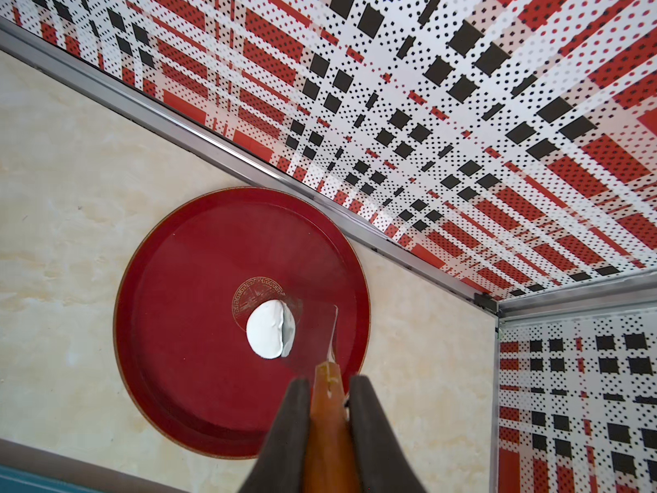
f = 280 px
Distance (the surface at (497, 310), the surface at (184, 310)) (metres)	0.55
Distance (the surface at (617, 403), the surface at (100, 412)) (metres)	0.62
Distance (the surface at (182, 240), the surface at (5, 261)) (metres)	0.17
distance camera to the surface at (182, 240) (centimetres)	35
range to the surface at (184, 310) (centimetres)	33
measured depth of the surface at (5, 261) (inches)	11
